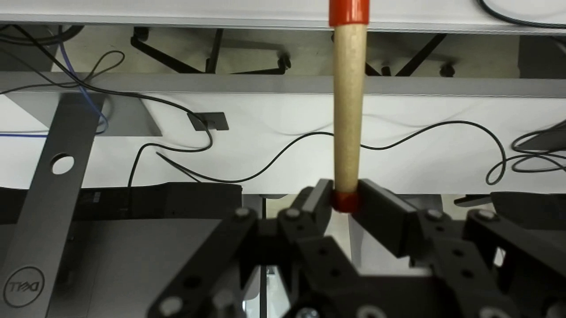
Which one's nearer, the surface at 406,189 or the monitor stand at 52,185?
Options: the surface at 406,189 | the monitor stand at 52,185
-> the monitor stand at 52,185
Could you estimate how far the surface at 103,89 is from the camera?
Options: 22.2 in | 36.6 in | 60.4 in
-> 22.2 in
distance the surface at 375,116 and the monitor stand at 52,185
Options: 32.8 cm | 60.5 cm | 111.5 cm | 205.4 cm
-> 60.5 cm
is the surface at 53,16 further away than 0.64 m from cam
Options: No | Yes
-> No
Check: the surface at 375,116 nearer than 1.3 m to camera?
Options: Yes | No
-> Yes
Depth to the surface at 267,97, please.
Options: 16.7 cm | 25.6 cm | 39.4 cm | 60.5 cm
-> 60.5 cm
